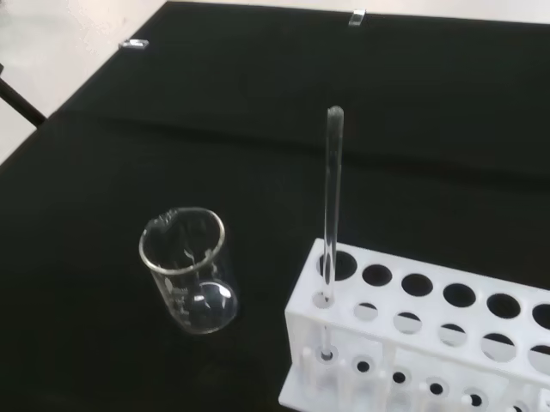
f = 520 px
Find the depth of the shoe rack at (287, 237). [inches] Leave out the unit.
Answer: not visible
